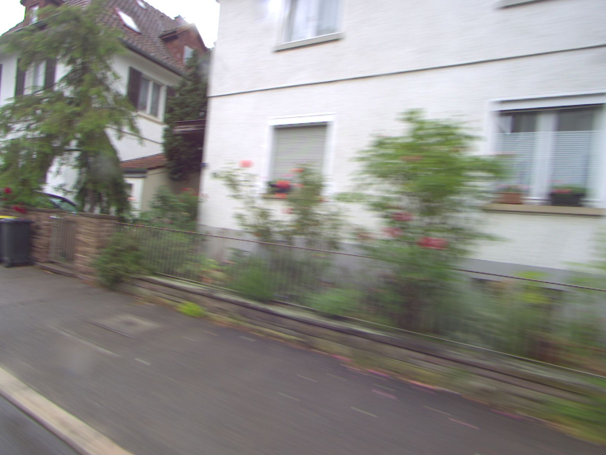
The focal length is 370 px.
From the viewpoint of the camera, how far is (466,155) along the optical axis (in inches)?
137

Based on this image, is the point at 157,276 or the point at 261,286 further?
the point at 157,276

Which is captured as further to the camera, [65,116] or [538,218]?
[65,116]

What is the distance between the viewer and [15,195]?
7275 mm

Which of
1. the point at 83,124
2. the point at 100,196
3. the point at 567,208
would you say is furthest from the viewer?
the point at 100,196

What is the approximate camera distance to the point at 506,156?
3416 mm

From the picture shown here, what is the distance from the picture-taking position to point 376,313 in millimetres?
5595

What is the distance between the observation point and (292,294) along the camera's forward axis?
16.3 ft

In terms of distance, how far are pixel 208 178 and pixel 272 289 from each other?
5187 mm

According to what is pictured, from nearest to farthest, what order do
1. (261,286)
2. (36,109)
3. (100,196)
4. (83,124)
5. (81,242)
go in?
(261,286), (81,242), (83,124), (36,109), (100,196)

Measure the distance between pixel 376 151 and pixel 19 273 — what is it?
665 centimetres

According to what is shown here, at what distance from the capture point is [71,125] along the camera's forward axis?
7.36 meters

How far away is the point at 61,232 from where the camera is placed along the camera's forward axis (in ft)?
24.3

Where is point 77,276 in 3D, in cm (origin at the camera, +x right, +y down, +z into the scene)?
(-412, 87, 664)

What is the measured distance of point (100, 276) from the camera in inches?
241

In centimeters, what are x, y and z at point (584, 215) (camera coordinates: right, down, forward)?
(406, -16, 557)

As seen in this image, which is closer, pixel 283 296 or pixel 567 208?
pixel 283 296

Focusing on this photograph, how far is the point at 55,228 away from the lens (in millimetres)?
7390

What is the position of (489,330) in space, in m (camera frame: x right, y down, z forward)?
(1.90, 1.01, 3.86)

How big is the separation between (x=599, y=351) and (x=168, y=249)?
6.10m

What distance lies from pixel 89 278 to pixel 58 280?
0.55 meters

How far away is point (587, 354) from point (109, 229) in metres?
7.07

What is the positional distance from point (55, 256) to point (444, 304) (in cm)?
734
